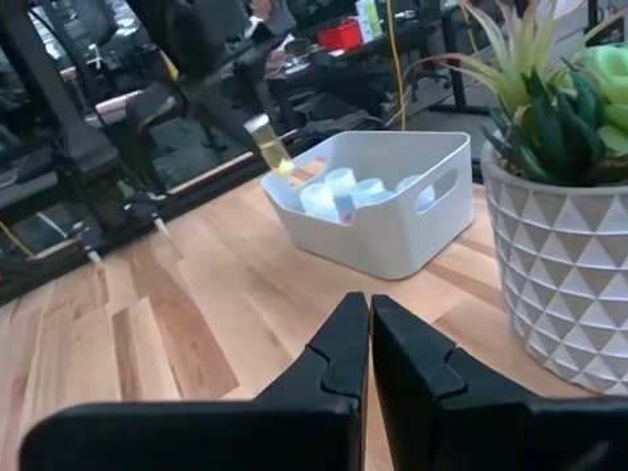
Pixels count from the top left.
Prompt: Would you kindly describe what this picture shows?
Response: A black gripper points over a wooden tabletop holding a white bin of pale, translucent items and a potted succulent-like plant, with another dark robot arm and a cluttered workspace behind.

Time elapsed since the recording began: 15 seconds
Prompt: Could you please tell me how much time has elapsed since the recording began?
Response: 15 seconds

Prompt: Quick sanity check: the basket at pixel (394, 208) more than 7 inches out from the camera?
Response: Yes

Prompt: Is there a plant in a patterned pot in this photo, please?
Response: Yes, on the right

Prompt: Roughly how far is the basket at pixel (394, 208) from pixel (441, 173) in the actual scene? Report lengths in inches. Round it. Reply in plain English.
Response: approx 2 inches

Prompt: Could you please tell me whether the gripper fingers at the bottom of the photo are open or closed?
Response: Closed, or nearly so

